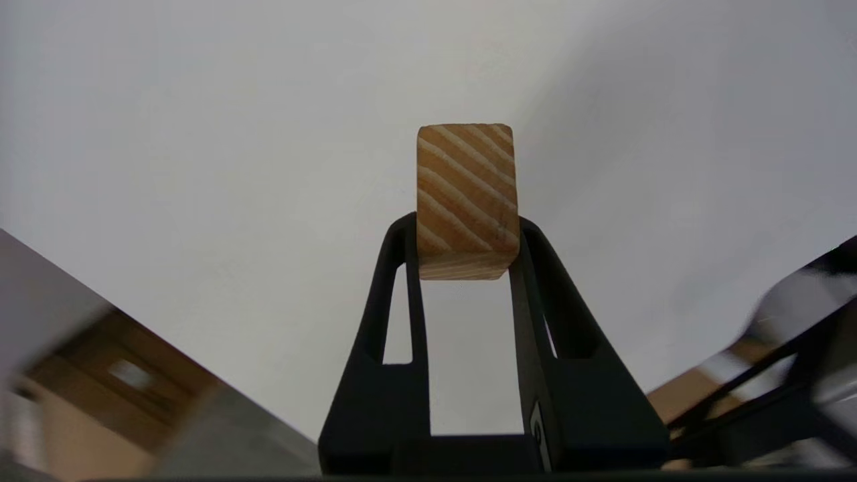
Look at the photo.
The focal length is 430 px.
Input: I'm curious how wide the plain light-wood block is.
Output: The plain light-wood block is approximately 2.6 cm in width.
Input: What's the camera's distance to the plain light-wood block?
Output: The plain light-wood block sits 11.1 cm from the camera.
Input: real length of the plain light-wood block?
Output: At its longest, the plain light-wood block measures roughly 4.4 cm.
